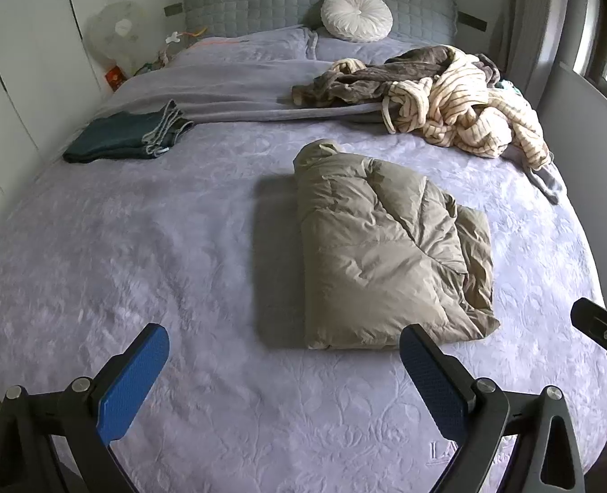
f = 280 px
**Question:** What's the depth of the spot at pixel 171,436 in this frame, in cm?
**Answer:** 28.2 centimeters

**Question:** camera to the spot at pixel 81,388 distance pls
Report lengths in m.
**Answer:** 0.058 meters

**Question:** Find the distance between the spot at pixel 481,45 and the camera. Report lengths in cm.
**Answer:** 113.0 centimeters

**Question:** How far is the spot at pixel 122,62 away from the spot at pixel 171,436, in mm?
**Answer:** 2320 millimeters

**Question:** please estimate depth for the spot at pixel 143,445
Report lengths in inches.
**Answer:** 10.5 inches

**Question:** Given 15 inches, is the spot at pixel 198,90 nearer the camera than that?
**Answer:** no

